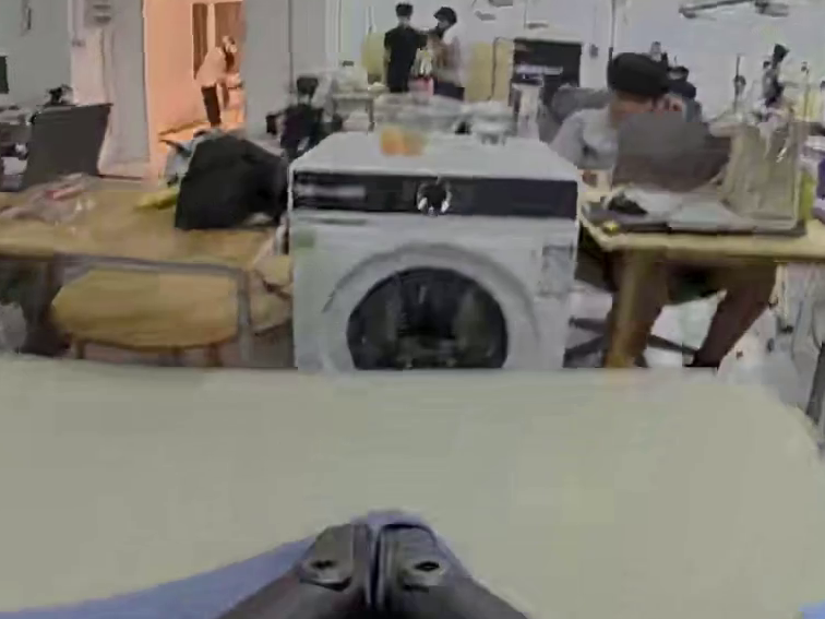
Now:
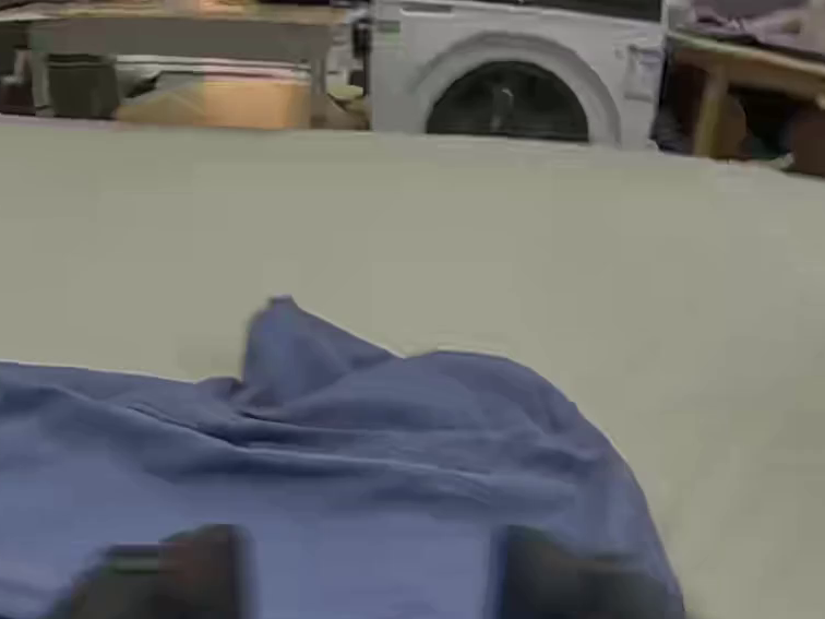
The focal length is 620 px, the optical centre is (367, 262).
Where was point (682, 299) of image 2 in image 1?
[549, 607]
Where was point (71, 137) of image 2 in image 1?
[6, 382]
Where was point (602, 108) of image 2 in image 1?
[519, 307]
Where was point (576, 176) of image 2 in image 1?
[478, 428]
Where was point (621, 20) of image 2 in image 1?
[536, 220]
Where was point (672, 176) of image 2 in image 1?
[576, 409]
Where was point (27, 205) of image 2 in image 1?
out of view
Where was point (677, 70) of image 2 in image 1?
[595, 255]
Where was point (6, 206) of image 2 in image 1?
out of view
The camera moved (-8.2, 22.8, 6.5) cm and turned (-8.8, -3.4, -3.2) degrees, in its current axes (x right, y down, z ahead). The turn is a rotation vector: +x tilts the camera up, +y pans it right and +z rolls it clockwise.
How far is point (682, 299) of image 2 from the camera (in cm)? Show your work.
Same point in image 1: (549, 607)
Lens distortion: too large to triangulate
Estimated depth ≈ 49.4 cm
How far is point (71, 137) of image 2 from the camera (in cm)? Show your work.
Same point in image 1: (6, 382)
Lens distortion: too large to triangulate
Estimated depth ≈ 90.6 cm
